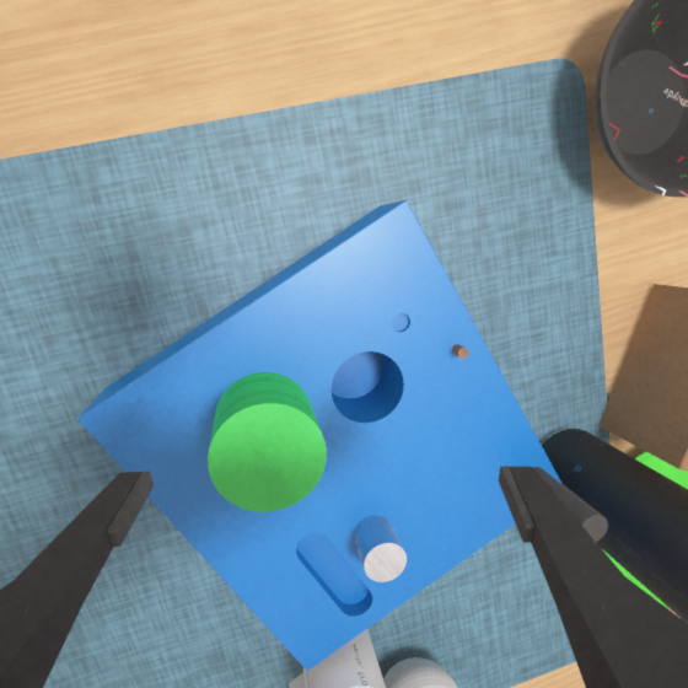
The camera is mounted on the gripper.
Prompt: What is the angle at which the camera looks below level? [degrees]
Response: 73

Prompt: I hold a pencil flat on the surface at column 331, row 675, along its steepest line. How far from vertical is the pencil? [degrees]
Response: 0

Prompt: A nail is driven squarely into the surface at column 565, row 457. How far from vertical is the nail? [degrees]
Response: 90

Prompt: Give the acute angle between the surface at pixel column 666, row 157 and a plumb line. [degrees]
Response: 42

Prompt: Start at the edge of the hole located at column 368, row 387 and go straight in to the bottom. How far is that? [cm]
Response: 3.8

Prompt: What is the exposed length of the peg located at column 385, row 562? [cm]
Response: 2.4

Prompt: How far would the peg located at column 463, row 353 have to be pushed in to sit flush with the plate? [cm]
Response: 0.8

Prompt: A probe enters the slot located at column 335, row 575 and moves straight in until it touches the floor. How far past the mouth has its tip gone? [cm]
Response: 0.9

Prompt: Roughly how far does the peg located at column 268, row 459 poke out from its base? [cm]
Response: 4.3

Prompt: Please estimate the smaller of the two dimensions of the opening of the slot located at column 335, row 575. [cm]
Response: 1.9

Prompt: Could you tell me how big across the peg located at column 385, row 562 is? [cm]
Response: 2.2

